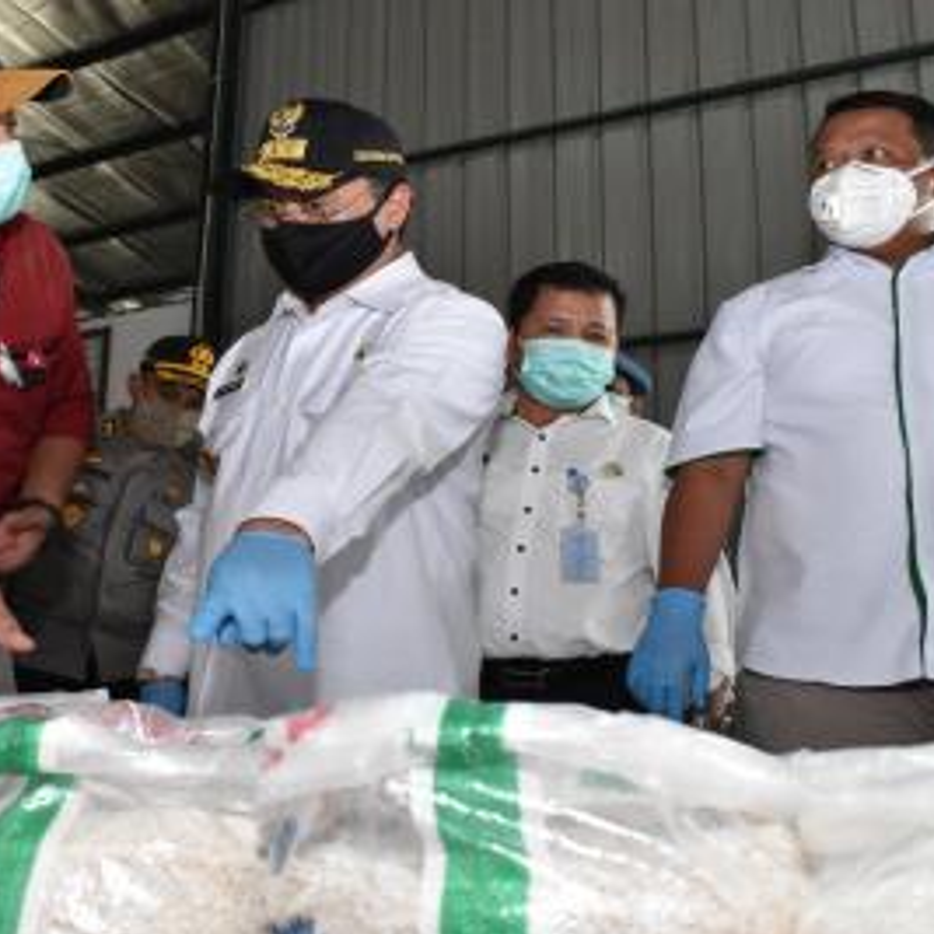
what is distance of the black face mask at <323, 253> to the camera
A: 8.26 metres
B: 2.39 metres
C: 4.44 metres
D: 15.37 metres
B
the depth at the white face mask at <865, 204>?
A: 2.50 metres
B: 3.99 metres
A
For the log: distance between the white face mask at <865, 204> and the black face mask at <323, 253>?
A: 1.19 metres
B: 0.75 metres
B
